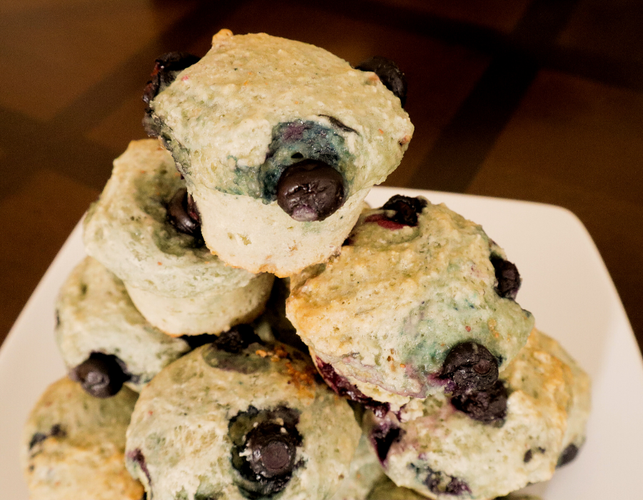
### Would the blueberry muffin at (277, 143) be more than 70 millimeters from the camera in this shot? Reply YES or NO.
YES

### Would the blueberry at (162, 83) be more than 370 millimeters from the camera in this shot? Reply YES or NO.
NO

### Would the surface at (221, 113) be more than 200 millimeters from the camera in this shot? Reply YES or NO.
NO

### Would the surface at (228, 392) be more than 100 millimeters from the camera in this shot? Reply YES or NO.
YES

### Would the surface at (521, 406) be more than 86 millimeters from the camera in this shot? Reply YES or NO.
YES

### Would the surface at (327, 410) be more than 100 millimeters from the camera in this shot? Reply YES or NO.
YES

